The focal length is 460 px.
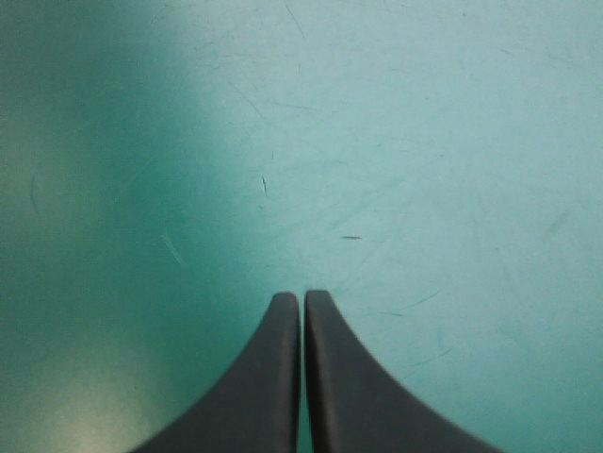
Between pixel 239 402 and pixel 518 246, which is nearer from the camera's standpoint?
pixel 239 402

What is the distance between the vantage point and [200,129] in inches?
9.33

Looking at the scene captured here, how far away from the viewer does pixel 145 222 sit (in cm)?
22.4

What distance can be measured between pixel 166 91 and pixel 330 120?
87 millimetres

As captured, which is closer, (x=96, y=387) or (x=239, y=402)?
(x=239, y=402)

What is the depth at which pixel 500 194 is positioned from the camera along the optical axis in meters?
0.226

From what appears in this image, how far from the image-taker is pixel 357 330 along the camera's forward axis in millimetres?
209

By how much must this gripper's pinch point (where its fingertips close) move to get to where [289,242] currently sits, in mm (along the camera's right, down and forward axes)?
(-6, -13, 100)

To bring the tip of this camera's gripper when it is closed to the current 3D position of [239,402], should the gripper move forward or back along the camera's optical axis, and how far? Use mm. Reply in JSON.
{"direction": "back", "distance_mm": 49}

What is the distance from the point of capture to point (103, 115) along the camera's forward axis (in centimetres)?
24.0

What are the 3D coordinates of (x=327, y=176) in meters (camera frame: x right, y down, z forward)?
(0.014, -0.014, 0.229)

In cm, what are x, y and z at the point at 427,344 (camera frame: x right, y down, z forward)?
(5.7, 6.3, 20.7)

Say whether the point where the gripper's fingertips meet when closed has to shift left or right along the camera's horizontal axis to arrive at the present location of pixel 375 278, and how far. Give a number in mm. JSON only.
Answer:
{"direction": "right", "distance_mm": 34}

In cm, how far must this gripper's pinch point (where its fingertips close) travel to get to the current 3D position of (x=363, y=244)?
10.4

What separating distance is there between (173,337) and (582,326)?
18.2cm

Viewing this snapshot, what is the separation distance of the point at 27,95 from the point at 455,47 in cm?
22.4

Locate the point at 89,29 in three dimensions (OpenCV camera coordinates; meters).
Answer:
(-0.113, -0.094, 0.254)

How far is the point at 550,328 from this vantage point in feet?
0.685

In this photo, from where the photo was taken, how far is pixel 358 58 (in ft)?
0.811

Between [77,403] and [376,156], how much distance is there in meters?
0.175

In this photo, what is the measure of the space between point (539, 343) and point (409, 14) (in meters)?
0.177

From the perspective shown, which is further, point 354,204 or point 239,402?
point 354,204

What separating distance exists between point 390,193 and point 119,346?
0.143m

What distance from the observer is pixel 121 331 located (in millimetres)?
210

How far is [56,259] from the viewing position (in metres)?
0.219
